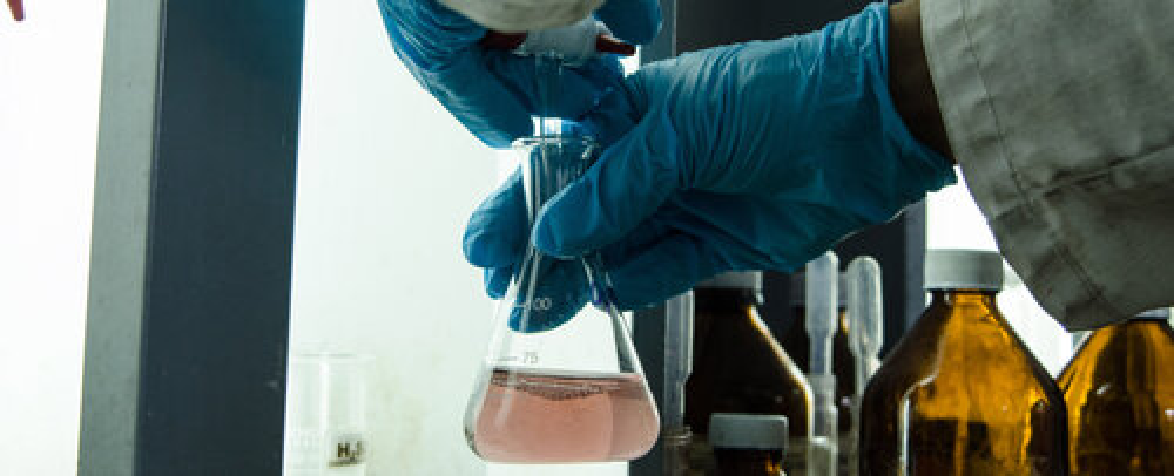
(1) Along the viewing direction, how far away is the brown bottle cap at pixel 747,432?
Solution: Somewhere near 74.3 cm.
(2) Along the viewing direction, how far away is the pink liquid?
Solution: Somewhere near 54.7 cm.
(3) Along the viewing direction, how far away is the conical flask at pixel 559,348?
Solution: Somewhere near 58.7 cm.
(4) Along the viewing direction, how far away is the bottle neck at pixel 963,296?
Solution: Somewhere near 73.5 cm.
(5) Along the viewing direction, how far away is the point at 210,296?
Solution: Somewhere near 49.0 cm.
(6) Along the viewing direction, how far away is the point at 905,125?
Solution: Somewhere near 64.1 cm.
